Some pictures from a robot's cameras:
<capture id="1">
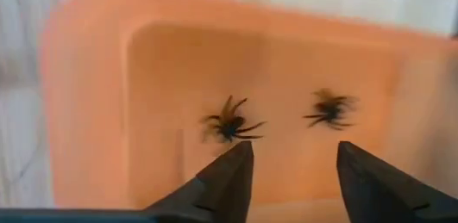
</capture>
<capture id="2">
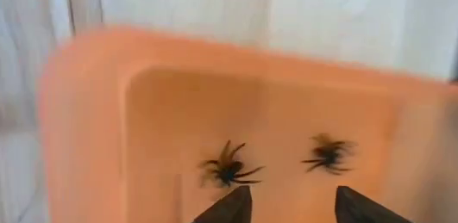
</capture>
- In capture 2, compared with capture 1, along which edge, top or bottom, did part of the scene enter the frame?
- top
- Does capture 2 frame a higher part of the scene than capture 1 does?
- yes
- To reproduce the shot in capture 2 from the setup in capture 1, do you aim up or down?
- up
